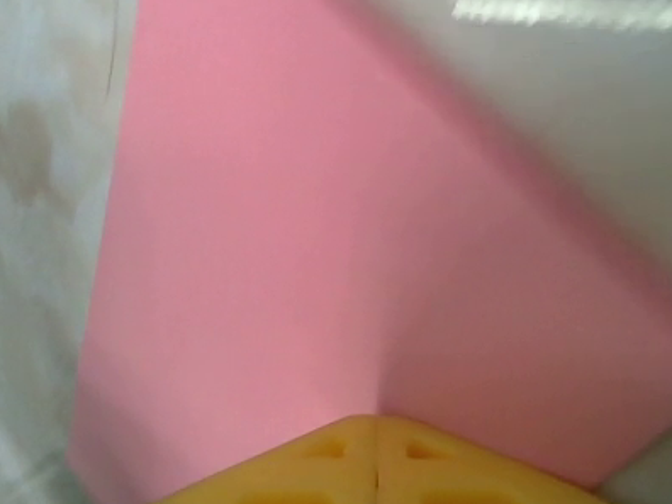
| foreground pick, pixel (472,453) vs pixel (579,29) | pixel (579,29) |
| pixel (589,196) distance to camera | 6 centimetres |
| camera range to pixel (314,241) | 9 centimetres |
